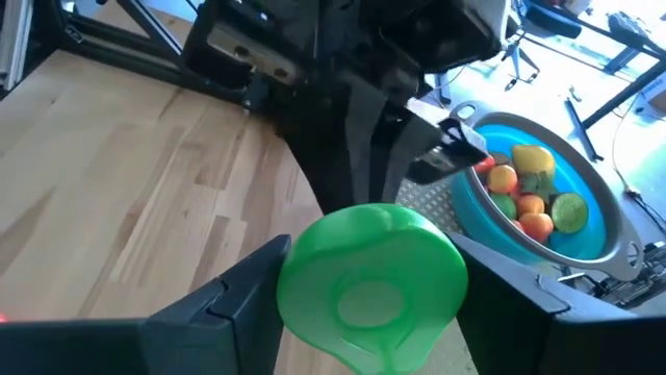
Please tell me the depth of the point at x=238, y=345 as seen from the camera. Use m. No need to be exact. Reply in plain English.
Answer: Somewhere near 0.06 m.
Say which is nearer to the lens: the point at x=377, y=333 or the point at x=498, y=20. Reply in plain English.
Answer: The point at x=377, y=333 is nearer the lens.
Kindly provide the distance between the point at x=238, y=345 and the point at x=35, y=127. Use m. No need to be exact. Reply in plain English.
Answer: About 0.56 m.
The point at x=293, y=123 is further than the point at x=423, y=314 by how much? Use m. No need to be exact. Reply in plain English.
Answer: Looks like 0.09 m.
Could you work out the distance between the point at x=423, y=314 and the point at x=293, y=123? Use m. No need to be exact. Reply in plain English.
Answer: My estimate is 0.12 m.
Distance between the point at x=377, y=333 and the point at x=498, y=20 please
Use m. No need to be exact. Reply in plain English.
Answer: The distance is about 0.15 m.
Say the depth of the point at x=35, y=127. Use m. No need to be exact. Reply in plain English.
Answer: Estimated at 0.45 m.
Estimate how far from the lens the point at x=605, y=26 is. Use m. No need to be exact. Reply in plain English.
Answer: It's about 1.96 m away.
